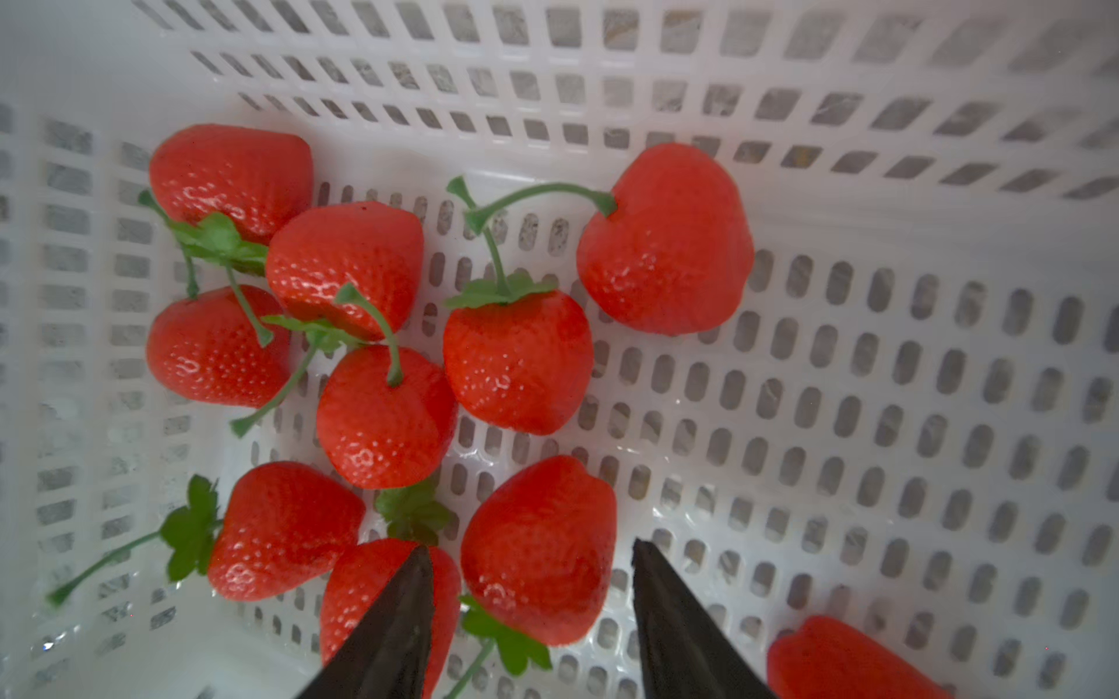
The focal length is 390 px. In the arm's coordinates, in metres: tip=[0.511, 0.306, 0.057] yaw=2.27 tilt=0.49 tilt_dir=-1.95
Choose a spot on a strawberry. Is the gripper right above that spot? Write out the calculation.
Strawberry: pixel (367, 566)
Where the gripper would land: (539, 567)
Error right in the image ≈ -0.050 m
Error up in the image ≈ -0.008 m
Image right, in the arm's axes = (cos(yaw), sin(yaw)) = (cos(2.27), sin(2.27)) = (-0.644, 0.765)
Image up, in the arm's axes = (-sin(yaw), cos(yaw)) = (-0.765, -0.644)
Move = error right × image right + error up × image up = -0.050 × (-0.644, 0.765) + (-0.008) × (-0.765, -0.644) = (0.038, -0.033) m
New position = tip + move = (0.511, 0.306) + (0.038, -0.033) = (0.549, 0.273) m
Distance to move = √(0.038² + (-0.033)²) = 0.050 m
Lined up (within 0.02 m)? 0.050 ≥ 0.02, so no
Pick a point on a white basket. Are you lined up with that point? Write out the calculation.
White basket: pixel (857, 455)
Where the gripper would land: (539, 567)
Error right in the image ≈ 0.080 m
Error up in the image ≈ 0.023 m
Image right, in the arm's axes = (cos(yaw), sin(yaw)) = (cos(2.27), sin(2.27)) = (-0.644, 0.765)
Image up, in the arm's axes = (-sin(yaw), cos(yaw)) = (-0.765, -0.644)
Move = error right × image right + error up × image up = 0.080 × (-0.644, 0.765) + 0.023 × (-0.765, -0.644) = (-0.069, 0.046) m
New position = tip + move = (0.511, 0.306) + (-0.069, 0.046) = (0.442, 0.352) m
Distance to move = √((-0.069)² + 0.046²) = 0.083 m
Lined up (within 0.02 m)? 0.083 ≥ 0.02, so no
